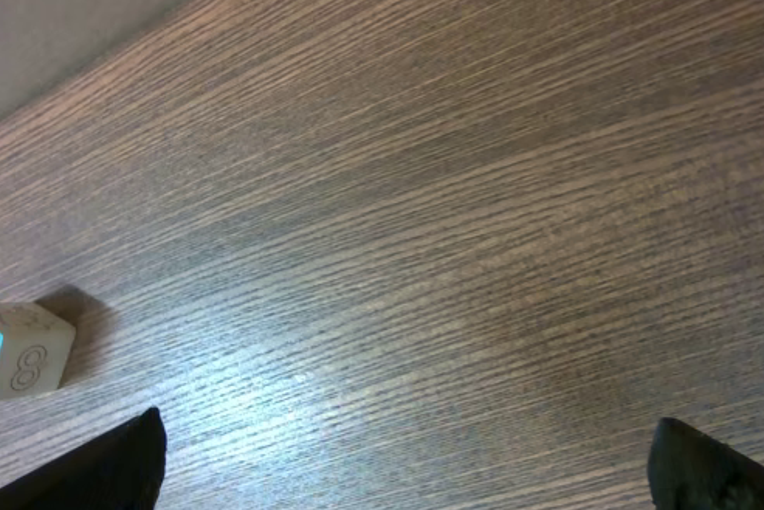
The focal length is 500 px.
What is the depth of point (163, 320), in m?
0.193
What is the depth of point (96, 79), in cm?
20.8
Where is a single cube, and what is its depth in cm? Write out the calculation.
Location: (2, 352)
Edges: (4, 303), (4, 399)
Apparent span = 399 - 303 = 96 px
Physical span: about 3.6 cm
Depth = focal length * physical span / apparent span = 500 * 3.6 / 96 = 18.8 cm
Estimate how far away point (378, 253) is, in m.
0.171
